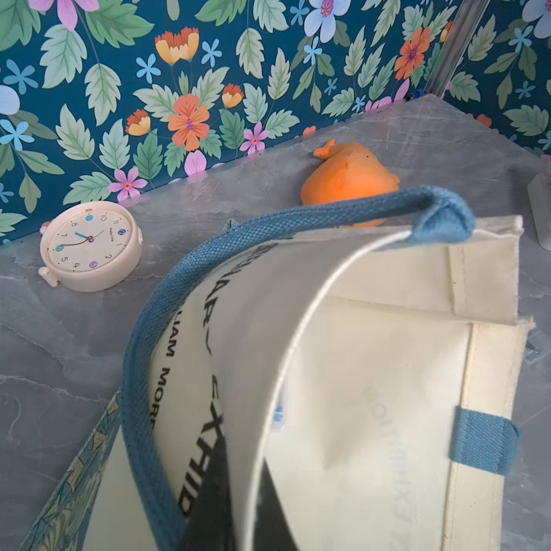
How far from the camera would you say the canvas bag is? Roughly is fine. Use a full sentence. The canvas bag sits 3 inches from the camera.
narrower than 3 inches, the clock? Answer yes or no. No
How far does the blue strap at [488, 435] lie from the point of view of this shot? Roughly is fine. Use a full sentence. The z-distance from the camera to the blue strap at [488, 435] is 8 inches.
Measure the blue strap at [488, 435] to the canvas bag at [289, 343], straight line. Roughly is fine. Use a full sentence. A string stretched from the blue strap at [488, 435] to the canvas bag at [289, 343] would measure 8 inches.
